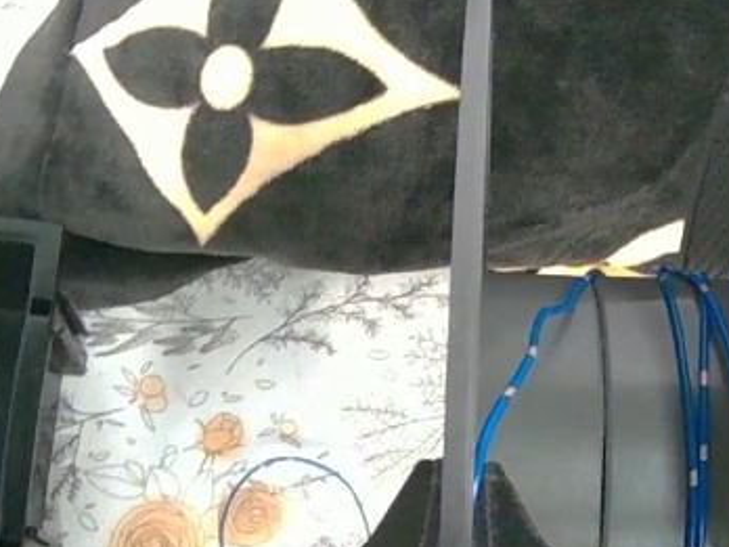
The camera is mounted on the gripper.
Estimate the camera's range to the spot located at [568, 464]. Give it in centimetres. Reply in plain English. The spot located at [568, 464] sits about 15.0 centimeters away.
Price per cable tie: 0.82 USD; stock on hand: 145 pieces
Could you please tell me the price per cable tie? 0.82 USD
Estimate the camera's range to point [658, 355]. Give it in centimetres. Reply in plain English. It's roughly 15.7 centimeters from the lens.
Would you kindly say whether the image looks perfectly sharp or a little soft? A little soft
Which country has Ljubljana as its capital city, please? Slovenia
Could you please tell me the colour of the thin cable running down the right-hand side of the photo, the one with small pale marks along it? Blue
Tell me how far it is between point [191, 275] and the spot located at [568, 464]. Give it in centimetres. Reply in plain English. Estimated: 31.1 centimeters.
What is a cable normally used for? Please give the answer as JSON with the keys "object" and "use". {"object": "cable", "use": "carrying electrical power or signals"}
